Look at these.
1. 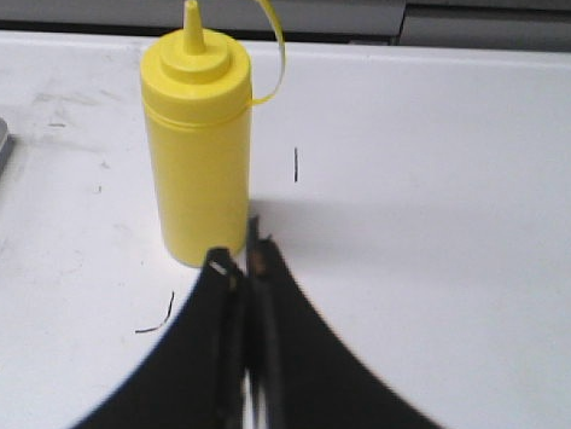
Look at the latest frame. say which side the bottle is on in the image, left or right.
left
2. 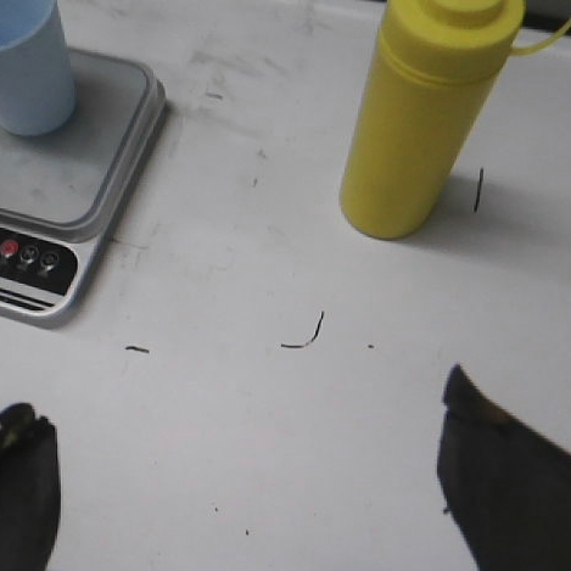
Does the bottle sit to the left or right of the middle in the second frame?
right
